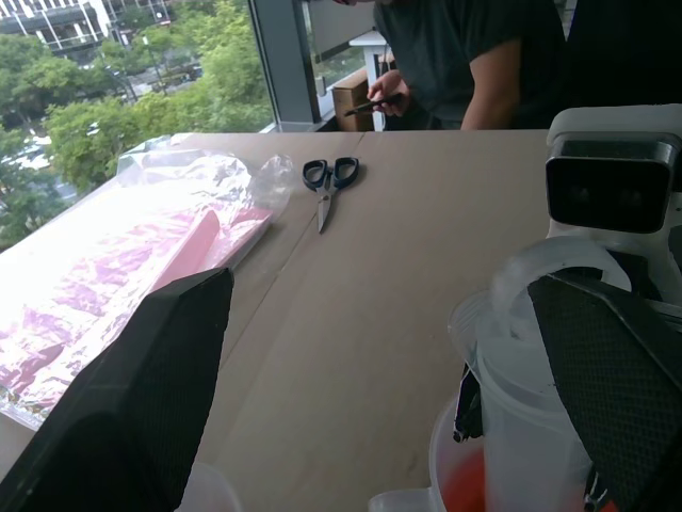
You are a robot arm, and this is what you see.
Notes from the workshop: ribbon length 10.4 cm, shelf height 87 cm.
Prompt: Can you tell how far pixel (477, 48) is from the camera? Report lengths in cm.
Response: 80.0

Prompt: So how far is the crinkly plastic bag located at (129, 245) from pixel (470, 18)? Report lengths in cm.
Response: 70.8

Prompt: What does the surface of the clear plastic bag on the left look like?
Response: It is shiny and crinkled, with many wrinkles catching the light.

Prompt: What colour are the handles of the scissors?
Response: Dark blue or black

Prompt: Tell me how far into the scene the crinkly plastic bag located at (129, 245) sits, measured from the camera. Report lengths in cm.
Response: 46.6

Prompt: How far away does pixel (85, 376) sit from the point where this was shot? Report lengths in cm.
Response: 6.1

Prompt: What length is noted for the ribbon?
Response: 10.4 cm

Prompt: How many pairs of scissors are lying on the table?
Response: One

